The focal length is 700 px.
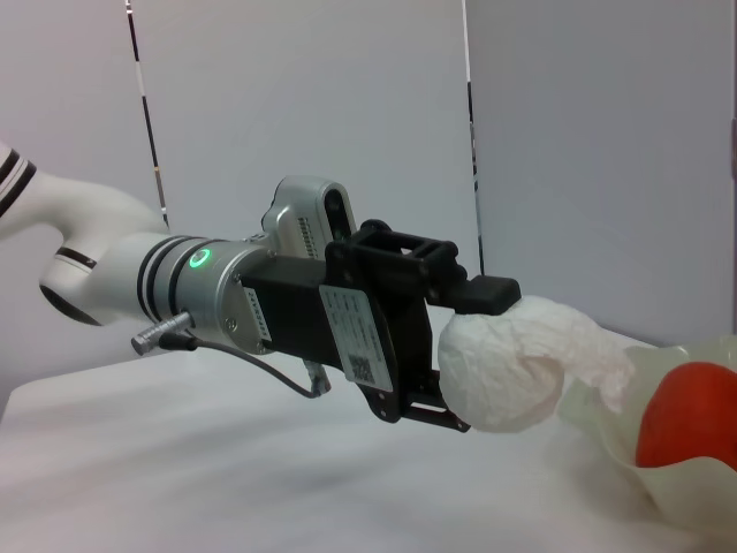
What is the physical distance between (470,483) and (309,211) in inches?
8.24

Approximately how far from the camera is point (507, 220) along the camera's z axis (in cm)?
89.8

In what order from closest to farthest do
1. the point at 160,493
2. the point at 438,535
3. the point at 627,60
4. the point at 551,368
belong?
1. the point at 551,368
2. the point at 438,535
3. the point at 160,493
4. the point at 627,60

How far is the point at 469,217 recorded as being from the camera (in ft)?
3.132

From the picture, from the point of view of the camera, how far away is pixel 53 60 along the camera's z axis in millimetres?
761

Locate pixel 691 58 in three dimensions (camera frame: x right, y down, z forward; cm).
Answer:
(26.4, -18.5, 58.9)

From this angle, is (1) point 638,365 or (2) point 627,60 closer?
(1) point 638,365

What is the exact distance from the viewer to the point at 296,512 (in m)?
0.453

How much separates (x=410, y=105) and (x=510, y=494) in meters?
0.577

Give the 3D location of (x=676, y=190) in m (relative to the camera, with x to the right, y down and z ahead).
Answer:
(0.270, -0.079, 0.632)

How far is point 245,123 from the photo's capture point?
2.749 feet

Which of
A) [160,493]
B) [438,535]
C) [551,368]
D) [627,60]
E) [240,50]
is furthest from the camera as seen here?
[240,50]

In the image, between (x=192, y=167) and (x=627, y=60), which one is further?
(x=192, y=167)

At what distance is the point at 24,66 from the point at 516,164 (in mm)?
563

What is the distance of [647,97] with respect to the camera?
641 millimetres

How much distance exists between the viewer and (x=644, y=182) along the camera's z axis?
66.6cm

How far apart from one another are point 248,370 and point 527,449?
0.341m

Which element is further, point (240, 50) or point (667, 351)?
point (240, 50)

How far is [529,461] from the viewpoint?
48.9cm

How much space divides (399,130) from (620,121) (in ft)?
0.998

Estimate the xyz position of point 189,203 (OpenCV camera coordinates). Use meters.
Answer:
(-0.223, -0.090, 0.836)

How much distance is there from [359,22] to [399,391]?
0.640 metres

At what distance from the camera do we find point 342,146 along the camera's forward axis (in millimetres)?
880
